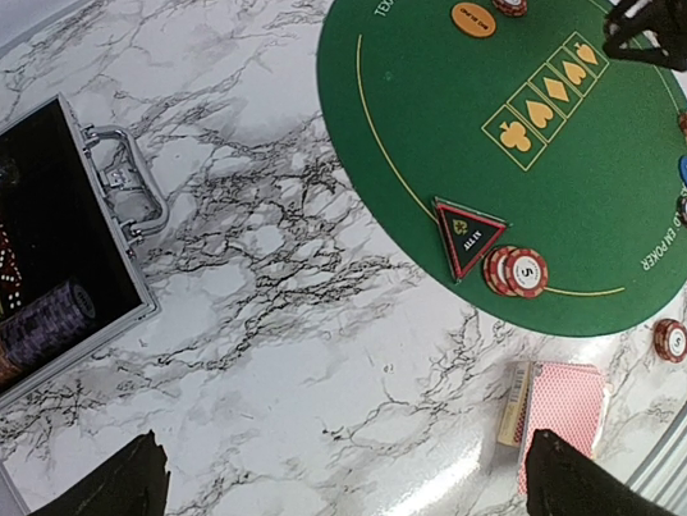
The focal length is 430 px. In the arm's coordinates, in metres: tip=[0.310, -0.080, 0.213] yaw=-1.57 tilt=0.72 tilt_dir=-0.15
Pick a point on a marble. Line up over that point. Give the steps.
Marble: at (320, 391)
Going straight down, the gripper lands at: (308, 395)
Error right in the image ≈ 0.008 m
Error up in the image ≈ 0.003 m
Image right, in the arm's axes = (cos(yaw), sin(yaw)) = (cos(-1.57), sin(-1.57)) = (0.001, -1.000)
Image up, in the arm's axes = (-sin(yaw), cos(yaw)) = (1.000, 0.001)
Move = error right × image right + error up × image up = 0.008 × (0.001, -1.000) + 0.003 × (1.000, 0.001) = (0.003, -0.008) m
Target = tip + move = (0.310, -0.080) + (0.003, -0.008) = (0.313, -0.088) m
Distance to move = √(0.003² + (-0.008)²) = 0.009 m
Lined up before moving (within 0.02 m)? 0.009 < 0.02, so yes
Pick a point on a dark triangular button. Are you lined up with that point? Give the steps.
Dark triangular button: at (470, 231)
Going straight down, the gripper lands at: (308, 395)
Error right in the image ≈ 0.127 m
Error up in the image ≈ 0.121 m
Image right, in the arm's axes = (cos(yaw), sin(yaw)) = (cos(-1.57), sin(-1.57)) = (0.001, -1.000)
Image up, in the arm's axes = (-sin(yaw), cos(yaw)) = (1.000, 0.001)
Move = error right × image right + error up × image up = 0.127 × (0.001, -1.000) + 0.121 × (1.000, 0.001) = (0.121, -0.127) m
Target = tip + move = (0.310, -0.080) + (0.121, -0.127) = (0.431, -0.207) m
Distance to move = √(0.121² + (-0.127)²) = 0.175 m
Lined up (within 0.02 m)? 0.175 ≥ 0.02, so no
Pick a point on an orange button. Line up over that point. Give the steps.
Orange button: at (470, 18)
Going straight down, the gripper lands at: (308, 395)
Error right in the image ≈ 0.165 m
Error up in the image ≈ 0.356 m
Image right, in the arm's axes = (cos(yaw), sin(yaw)) = (cos(-1.57), sin(-1.57)) = (0.001, -1.000)
Image up, in the arm's axes = (-sin(yaw), cos(yaw)) = (1.000, 0.001)
Move = error right × image right + error up × image up = 0.165 × (0.001, -1.000) + 0.356 × (1.000, 0.001) = (0.356, -0.165) m
Target = tip + move = (0.310, -0.080) + (0.356, -0.165) = (0.666, -0.245) m
Distance to move = √(0.356² + (-0.165)²) = 0.392 m
Lined up before moving (within 0.02 m)? 0.392 ≥ 0.02, so no
